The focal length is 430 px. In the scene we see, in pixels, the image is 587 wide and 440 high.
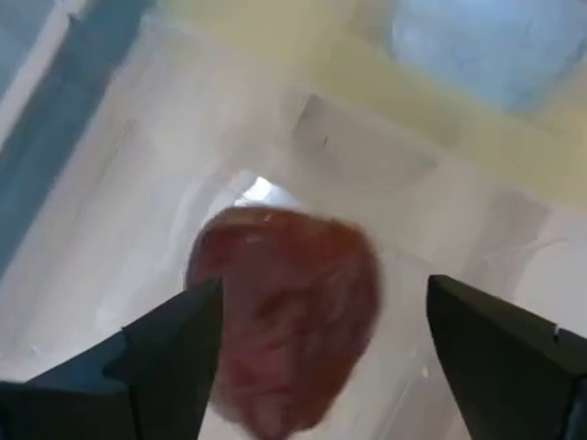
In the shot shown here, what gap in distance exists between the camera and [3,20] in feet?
0.736

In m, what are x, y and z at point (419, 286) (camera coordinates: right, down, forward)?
(0.061, 0.032, 0.207)

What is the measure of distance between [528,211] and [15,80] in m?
0.254

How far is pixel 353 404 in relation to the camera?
0.662 feet

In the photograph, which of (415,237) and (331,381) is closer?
(331,381)

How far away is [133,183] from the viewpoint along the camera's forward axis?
8.37 inches

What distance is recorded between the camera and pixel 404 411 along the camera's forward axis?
7.94 inches

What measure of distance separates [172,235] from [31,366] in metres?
0.093

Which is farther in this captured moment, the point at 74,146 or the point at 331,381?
the point at 74,146

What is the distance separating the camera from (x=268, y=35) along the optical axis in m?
0.219

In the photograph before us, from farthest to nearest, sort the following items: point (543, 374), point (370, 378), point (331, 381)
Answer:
point (370, 378), point (331, 381), point (543, 374)

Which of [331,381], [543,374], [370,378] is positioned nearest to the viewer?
[543,374]

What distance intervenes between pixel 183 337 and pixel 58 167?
17.6 centimetres

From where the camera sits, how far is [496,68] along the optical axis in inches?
7.26

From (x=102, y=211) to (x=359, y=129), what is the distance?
134mm

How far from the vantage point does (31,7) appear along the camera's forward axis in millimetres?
225

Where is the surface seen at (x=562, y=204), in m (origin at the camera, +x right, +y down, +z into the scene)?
(0.133, -0.008, 0.211)

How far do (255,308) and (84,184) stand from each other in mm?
125

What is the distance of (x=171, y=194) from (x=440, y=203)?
13.3 cm

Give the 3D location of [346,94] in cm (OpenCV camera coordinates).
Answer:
(2.7, -6.3, 21.6)

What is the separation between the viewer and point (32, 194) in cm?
21.0

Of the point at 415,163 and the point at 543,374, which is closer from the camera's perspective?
the point at 543,374

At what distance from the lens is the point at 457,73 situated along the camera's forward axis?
19.0 centimetres
